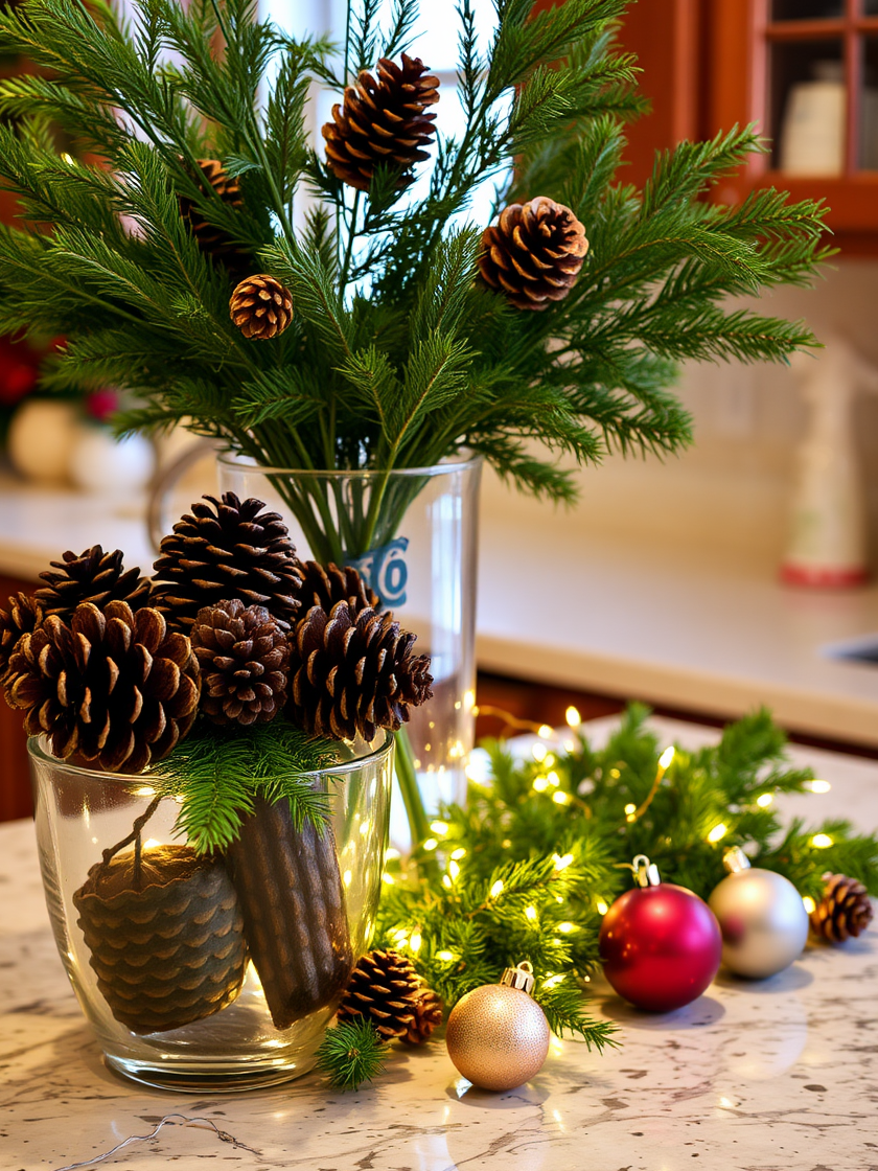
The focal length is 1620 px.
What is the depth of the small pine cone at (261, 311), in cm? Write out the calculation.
Edge pixels: (260, 273), (260, 340)
Physical size ~ 3.0 cm
Apparent size = 340 - 273 = 67 px
Depth = focal length * physical size / apparent size = 1620 * 3.0 / 67 = 72.5 cm
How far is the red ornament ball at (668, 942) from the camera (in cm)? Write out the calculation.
Edge pixels: (610, 905), (712, 981)
Physical size ~ 6.2 cm
Apparent size = sqrt((712 - 610)**2 + (981 - 905)**2) = 127 px
Depth = focal length * physical size / apparent size = 1620 * 6.2 / 127 = 79.1 cm
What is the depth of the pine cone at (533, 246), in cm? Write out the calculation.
Edge pixels: (537, 196), (537, 310)
Physical size ~ 5.3 cm
Apparent size = 310 - 196 = 114 px
Depth = focal length * physical size / apparent size = 1620 * 5.3 / 114 = 75.3 cm
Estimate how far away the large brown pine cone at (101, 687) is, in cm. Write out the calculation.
Edge pixels: (1, 684), (201, 684)
Physical size ~ 7.9 cm
Apparent size = 201 - 1 = 200 px
Depth = focal length * physical size / apparent size = 1620 * 7.9 / 200 = 64.0 cm
